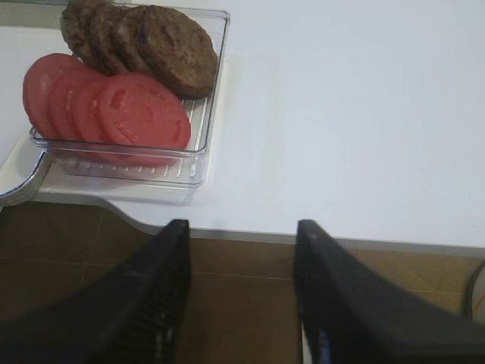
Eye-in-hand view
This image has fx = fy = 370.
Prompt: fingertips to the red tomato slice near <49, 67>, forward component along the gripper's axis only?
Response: 19.7 cm from the fingertips.

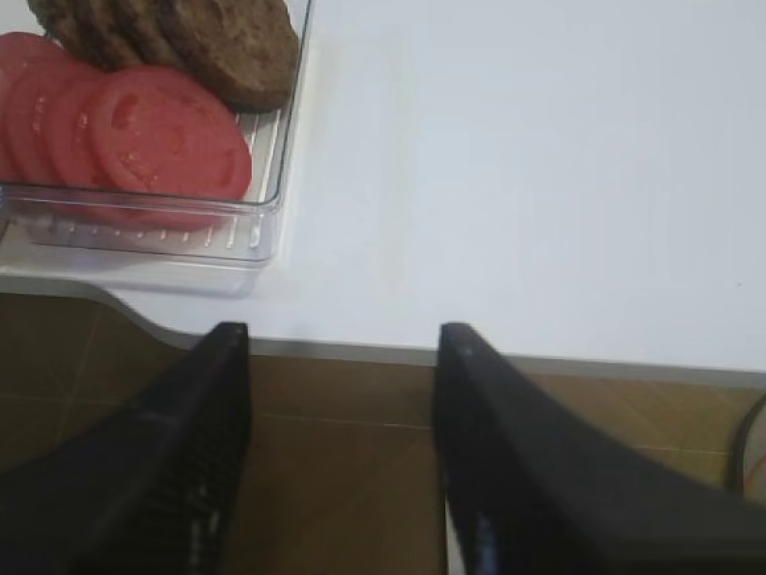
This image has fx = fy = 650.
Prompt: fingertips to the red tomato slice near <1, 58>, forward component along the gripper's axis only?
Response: 19.6 cm from the fingertips.

